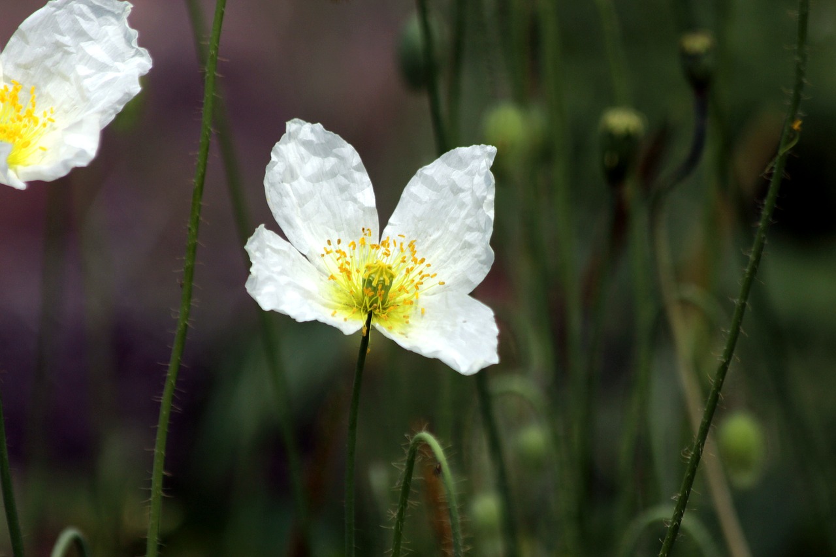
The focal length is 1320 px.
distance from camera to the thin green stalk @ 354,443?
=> 23.4 centimeters.
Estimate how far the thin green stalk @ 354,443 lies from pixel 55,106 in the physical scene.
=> 8.9 centimeters.
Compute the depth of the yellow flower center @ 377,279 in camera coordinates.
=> 26.4 centimeters.
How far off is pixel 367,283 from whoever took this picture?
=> 26.4 centimeters.
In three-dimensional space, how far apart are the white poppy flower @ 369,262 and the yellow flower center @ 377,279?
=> 0.7 centimeters.
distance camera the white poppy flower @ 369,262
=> 26.9 centimeters.
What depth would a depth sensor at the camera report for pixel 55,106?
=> 25.7 centimeters.
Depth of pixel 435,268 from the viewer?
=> 26.5 centimeters.
